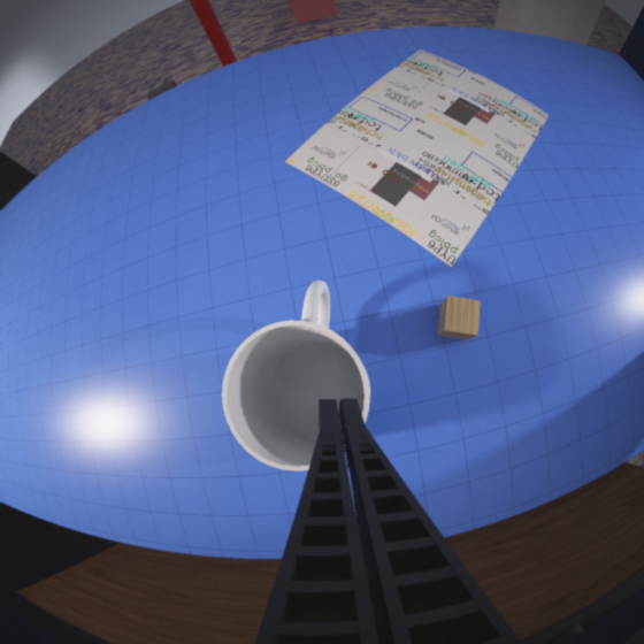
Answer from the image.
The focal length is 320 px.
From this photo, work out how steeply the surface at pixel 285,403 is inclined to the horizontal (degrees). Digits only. 0
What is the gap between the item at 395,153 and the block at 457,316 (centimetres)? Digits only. 3.6
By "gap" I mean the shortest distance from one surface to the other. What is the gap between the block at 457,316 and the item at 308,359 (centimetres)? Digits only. 6.9
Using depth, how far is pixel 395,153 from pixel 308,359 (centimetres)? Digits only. 23.3
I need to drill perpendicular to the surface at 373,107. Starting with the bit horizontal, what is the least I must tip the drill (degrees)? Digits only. 90
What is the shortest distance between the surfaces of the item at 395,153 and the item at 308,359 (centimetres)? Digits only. 10.0
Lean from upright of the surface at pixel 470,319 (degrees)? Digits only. 90
